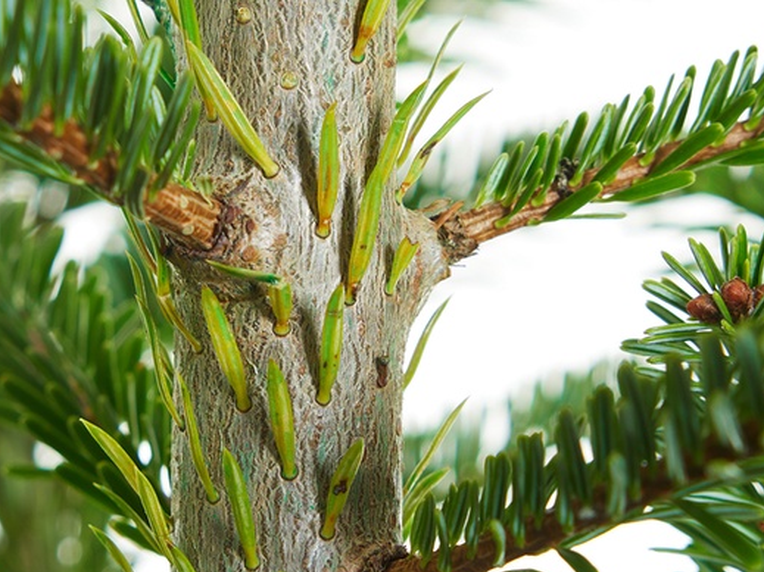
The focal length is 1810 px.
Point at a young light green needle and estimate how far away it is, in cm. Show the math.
Pixel: (228, 109)
Opposite edges: (186, 41), (273, 175)
Span in the image = √((273 − 186)² + (175 − 41)²) = 160 px
True span ≈ 2.1 cm
Distance = focal length × true span / span in the image = 1810 × 2.1 / 160 = 23.8 cm
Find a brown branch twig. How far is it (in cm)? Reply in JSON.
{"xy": [630, 174], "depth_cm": 26.6}
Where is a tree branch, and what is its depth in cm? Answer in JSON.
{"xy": [551, 534], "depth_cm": 21.9}
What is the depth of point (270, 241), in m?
0.244
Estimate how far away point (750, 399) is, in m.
0.200
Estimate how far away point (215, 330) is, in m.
0.243
